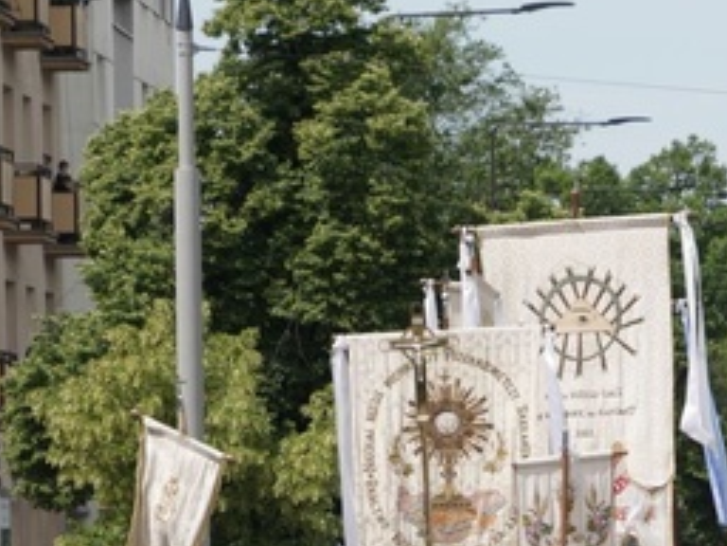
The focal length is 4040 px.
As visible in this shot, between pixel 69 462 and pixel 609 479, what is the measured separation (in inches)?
871

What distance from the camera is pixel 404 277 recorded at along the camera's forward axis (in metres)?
56.1

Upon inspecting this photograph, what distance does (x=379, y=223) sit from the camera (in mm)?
55903

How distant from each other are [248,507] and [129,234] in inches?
454

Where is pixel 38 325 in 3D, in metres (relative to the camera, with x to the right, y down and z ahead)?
(-5.74, 0.93, 71.44)

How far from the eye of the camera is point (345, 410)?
27.9 m

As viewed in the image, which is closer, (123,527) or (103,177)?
(123,527)

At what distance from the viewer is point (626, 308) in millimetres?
30325

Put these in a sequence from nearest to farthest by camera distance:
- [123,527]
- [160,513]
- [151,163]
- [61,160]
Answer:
1. [160,513]
2. [123,527]
3. [151,163]
4. [61,160]

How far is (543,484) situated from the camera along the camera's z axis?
26.9m

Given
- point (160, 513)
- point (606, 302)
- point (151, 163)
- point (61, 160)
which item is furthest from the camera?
point (61, 160)

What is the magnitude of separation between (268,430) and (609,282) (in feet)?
61.5

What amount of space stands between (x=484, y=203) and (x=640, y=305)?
39742 mm

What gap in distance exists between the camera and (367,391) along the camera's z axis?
27583 millimetres

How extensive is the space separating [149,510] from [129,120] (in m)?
37.4

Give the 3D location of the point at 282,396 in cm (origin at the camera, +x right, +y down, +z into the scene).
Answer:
(-111, 169, 5544)

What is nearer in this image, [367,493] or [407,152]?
[367,493]

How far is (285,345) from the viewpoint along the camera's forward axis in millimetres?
56467

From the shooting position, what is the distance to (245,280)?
56.3 m

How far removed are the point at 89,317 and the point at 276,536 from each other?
34.7ft

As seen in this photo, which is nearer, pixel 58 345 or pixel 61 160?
pixel 58 345

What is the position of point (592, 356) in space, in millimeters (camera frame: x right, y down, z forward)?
(1717, 629, 30374)

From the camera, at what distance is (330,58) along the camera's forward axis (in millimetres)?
56514
